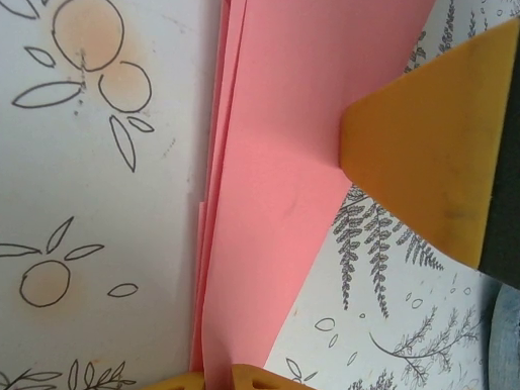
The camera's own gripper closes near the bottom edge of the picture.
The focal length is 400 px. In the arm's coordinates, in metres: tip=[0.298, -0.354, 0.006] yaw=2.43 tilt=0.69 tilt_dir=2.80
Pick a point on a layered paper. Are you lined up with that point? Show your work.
Layered paper: pixel (273, 188)
Where the gripper would land if it went straight down: (216, 385)
Offset right in the picture ≈ 0.017 m
Offset up in the picture ≈ 0.046 m
Picture right, in the arm's axes = (cos(yaw), sin(yaw)) = (cos(2.43), sin(2.43)) = (-0.757, 0.653)
Picture up, in the arm's axes = (-sin(yaw), cos(yaw)) = (-0.653, -0.757)
Move = offset right × picture right + offset up × picture up = 0.017 × (-0.757, 0.653) + 0.046 × (-0.653, -0.757) = (-0.043, -0.024) m
Target = tip + move = (0.298, -0.354) + (-0.043, -0.024) = (0.255, -0.378) m
Distance to move = √((-0.043)² + (-0.024)²) = 0.049 m
Lined up (within 0.02 m)? 0.049 ≥ 0.02, so no
